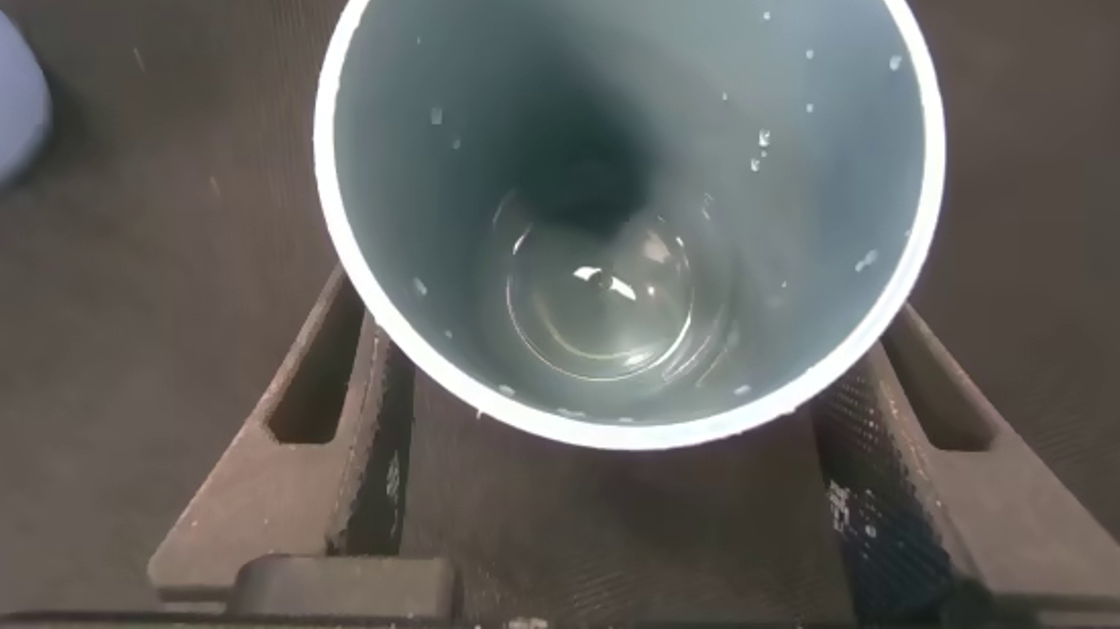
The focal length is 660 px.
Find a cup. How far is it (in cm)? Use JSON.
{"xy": [624, 19], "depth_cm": 11.7}
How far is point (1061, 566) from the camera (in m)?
0.07
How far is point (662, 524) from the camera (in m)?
0.17
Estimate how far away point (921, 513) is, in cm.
7.8
